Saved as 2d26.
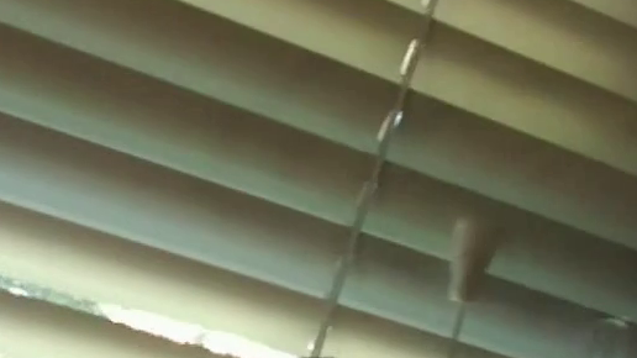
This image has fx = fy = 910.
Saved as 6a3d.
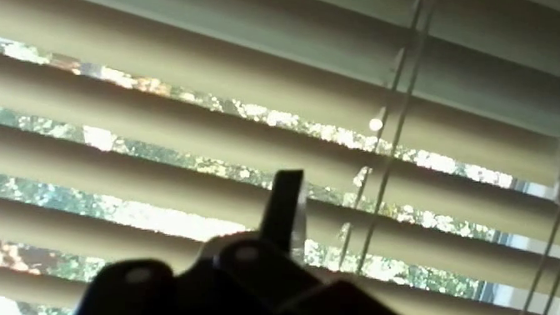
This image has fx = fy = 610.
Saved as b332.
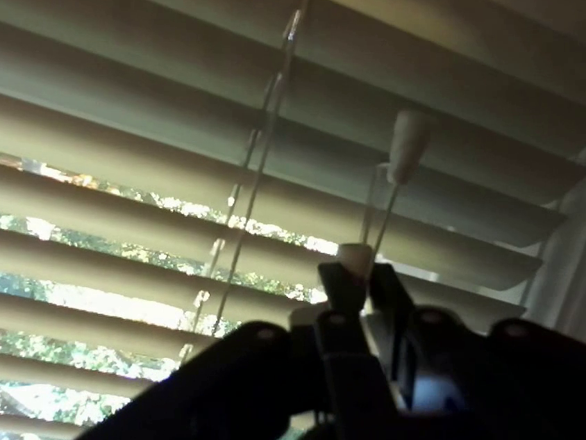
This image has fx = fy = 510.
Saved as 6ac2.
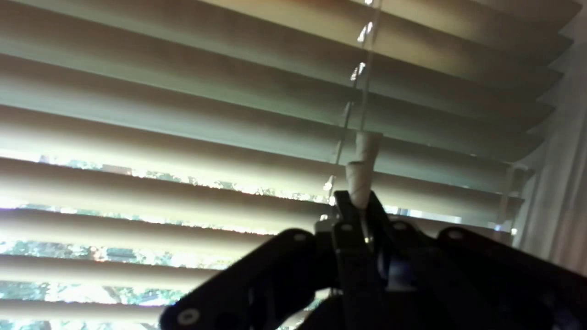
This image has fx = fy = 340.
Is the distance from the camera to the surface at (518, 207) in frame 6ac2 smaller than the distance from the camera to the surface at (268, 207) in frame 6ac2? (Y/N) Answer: N
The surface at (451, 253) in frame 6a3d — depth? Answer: 20.9 centimetres
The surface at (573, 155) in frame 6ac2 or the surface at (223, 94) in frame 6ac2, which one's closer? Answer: the surface at (223, 94) in frame 6ac2
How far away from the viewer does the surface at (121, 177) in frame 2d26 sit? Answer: 23.0 centimetres
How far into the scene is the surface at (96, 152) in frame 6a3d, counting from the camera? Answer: 19.1 centimetres
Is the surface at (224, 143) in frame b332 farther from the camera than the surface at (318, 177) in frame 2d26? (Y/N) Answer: N
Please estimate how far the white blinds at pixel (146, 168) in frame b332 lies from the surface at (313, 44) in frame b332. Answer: 6.8 centimetres
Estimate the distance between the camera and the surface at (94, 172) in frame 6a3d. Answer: 19.1 centimetres
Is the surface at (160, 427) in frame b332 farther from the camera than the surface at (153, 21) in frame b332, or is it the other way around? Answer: the surface at (153, 21) in frame b332
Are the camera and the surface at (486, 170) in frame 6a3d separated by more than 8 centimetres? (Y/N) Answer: Y
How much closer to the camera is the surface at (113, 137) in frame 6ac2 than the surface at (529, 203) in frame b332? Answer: 6.3 centimetres
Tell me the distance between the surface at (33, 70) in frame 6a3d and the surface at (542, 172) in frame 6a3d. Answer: 16.5 centimetres
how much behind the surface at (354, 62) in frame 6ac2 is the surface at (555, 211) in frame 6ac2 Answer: 3.6 centimetres
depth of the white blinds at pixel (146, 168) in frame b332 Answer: 16.4 centimetres
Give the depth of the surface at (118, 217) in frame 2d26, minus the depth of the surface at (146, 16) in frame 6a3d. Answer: 4.9 centimetres
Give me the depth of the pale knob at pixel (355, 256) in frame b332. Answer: 17.3 centimetres
